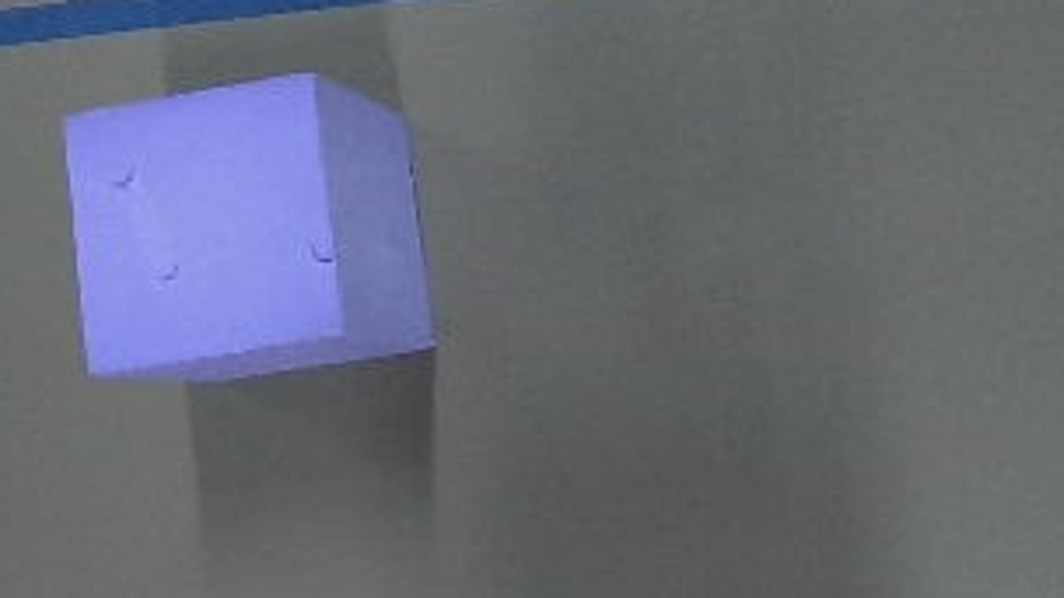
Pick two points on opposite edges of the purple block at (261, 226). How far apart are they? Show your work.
Actual size ≈ 8.0 cm
Endpoints: (78, 253), (414, 205)
Size in pixels = √((414 - 78)² + (253 - 205)²) = 339 px
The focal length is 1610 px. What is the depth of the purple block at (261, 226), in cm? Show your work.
Depth = focal length · actual size / size in pixels = 1610 · 8.0 / 339 = 38.0 cm
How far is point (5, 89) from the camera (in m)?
0.437
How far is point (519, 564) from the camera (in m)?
0.404
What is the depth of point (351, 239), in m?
0.365
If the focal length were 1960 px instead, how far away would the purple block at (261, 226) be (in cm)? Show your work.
Depth = focal length · actual size / size in pixels = 1960 · 8.0 / 339 = 46.3 cm
